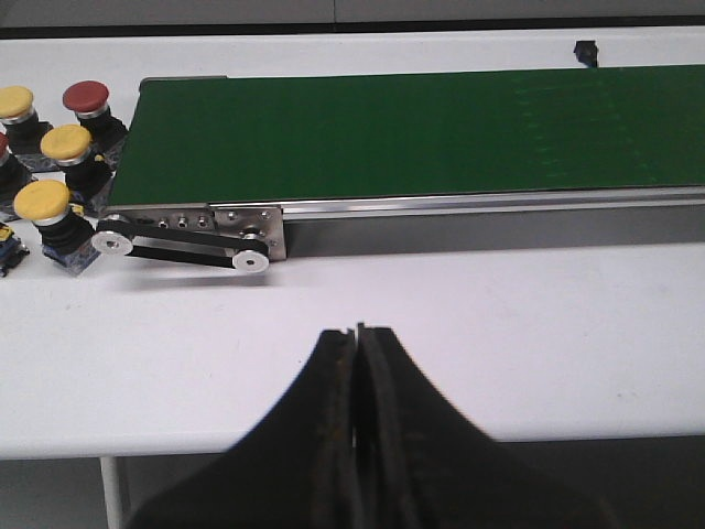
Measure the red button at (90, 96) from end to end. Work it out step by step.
True span ≈ 3.7 cm
Endpoints: (63, 96), (107, 96)
Span in pixels = 107 − 63 = 44 px
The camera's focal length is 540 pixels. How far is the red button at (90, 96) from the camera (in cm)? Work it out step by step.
Distance from the camera = focal length × true span ÷ span in pixels = 540 × 3.7 ÷ 44 = 45.4 cm
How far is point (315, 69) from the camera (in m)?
0.610
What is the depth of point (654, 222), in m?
0.479
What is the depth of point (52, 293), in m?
0.434
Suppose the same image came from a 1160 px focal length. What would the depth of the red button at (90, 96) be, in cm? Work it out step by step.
Distance from the camera = focal length × true span ÷ span in pixels = 1160 × 3.7 ÷ 44 = 97.5 cm
